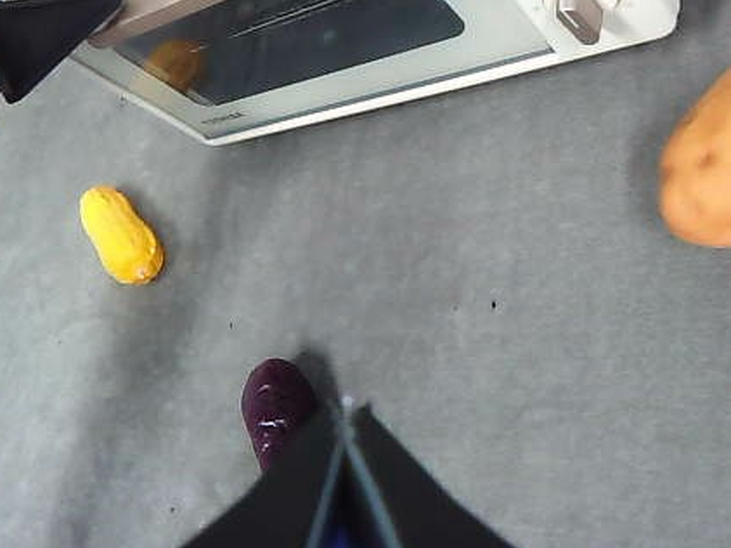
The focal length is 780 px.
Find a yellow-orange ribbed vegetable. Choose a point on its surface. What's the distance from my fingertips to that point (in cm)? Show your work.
Where the fingertips would meet: pixel (351, 422), depth ≈ 13.4 cm
Yellow-orange ribbed vegetable: pixel (132, 255), depth ≈ 62.3 cm
Ahead = object depth - fingertip depth = 62.3 - 13.4 = 48.9 cm
Right of the fingertips ≈ -17.5 cm
Down from the fingertips ≈ -3.9 cm
Straight-line distance = √(ahead² + right² + down²) = √(48.9² + (-17.5)² + (-3.9)²) = 52.1 cm
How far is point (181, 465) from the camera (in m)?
0.564
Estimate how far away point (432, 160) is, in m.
0.512
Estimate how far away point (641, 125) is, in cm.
43.0
